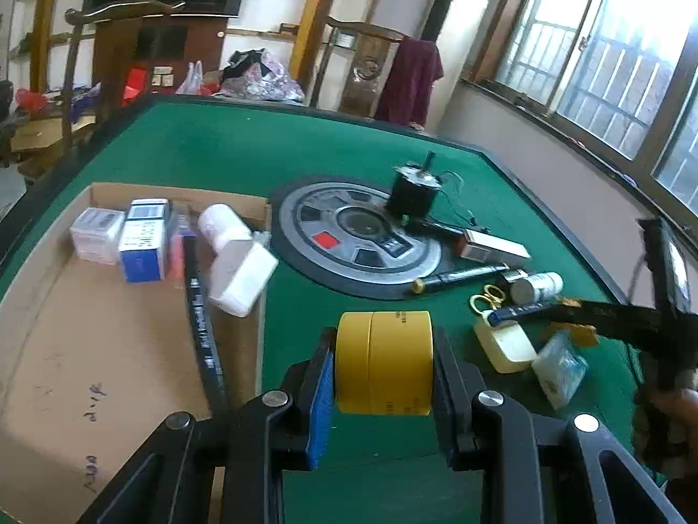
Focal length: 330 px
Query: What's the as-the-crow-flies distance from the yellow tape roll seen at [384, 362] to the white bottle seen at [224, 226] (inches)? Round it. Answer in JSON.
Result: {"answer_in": 8}
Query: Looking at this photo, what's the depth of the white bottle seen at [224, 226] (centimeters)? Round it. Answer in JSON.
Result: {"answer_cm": 25}
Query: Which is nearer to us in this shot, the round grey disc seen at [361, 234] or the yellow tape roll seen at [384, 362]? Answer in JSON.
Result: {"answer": "yellow tape roll"}
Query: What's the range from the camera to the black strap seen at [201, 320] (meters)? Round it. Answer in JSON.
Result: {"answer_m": 0.18}
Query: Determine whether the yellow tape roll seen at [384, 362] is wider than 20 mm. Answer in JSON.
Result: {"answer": true}
